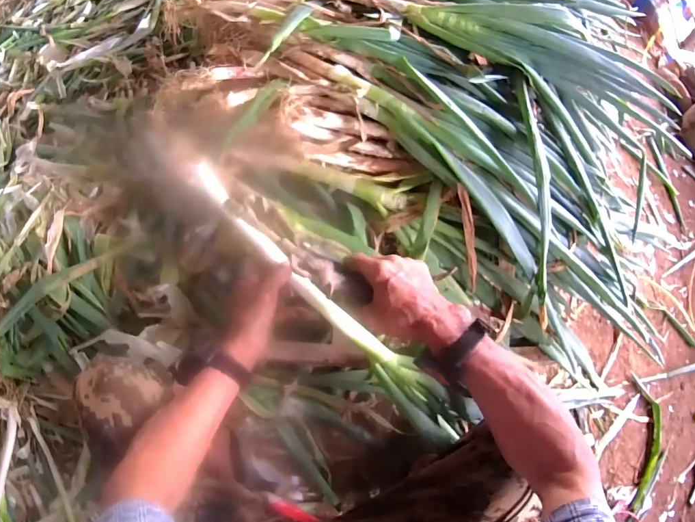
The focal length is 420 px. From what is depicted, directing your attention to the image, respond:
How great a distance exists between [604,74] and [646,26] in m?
1.549

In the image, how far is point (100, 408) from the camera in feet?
1.235

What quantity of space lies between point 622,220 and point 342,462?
29.82 inches

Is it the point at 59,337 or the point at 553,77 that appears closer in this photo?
the point at 553,77

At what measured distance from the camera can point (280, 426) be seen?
82.4cm

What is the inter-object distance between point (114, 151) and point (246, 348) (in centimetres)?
80.3

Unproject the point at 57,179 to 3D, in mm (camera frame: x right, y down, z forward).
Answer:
(-708, -184, 838)

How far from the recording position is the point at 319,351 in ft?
2.026

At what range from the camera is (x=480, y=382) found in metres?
0.403

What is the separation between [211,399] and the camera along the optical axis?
43.3 cm

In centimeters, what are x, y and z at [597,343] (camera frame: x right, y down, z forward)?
(67.5, 24.0, 96.9)

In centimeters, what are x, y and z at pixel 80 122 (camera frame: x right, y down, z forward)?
(-76.4, -38.6, 98.3)

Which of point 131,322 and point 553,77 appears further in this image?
point 131,322

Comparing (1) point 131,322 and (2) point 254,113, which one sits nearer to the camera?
(2) point 254,113

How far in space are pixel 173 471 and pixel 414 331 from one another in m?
0.289

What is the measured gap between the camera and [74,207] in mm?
806

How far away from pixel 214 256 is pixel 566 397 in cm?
90.2

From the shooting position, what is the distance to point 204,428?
0.422 m

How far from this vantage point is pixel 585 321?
989 millimetres

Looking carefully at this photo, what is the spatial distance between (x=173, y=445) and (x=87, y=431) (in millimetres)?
108

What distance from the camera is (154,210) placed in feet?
2.813
